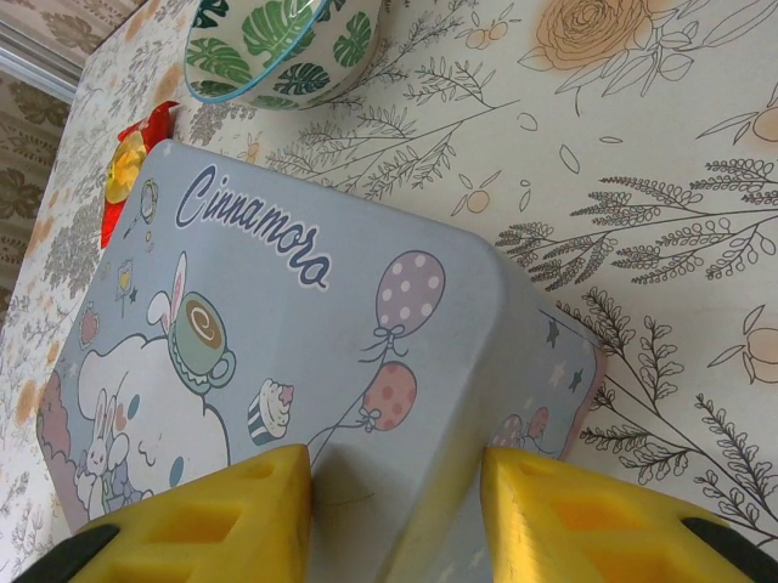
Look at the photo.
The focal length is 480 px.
To line up with the tin at column 280, row 328, the gripper must shift left.
